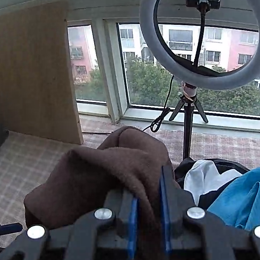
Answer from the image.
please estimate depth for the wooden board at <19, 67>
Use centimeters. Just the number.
60.3
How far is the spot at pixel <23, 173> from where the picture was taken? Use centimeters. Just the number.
62.2
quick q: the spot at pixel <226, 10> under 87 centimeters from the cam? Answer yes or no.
Yes.
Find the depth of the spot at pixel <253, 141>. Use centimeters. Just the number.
60.7
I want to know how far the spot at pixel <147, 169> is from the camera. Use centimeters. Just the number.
10.9
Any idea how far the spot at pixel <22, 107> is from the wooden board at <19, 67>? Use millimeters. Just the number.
139
